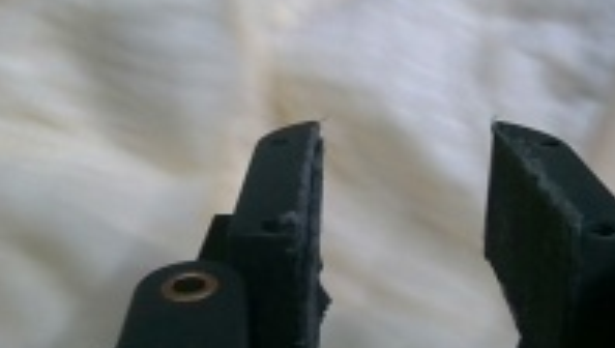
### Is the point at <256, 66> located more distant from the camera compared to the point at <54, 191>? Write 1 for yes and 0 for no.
1

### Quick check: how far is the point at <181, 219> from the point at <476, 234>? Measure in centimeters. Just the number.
7.8

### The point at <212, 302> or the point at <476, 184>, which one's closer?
point at <212, 302>

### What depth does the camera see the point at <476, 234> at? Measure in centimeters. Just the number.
18.2

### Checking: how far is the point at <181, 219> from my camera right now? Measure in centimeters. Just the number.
17.2

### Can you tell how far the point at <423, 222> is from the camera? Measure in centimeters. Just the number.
18.3

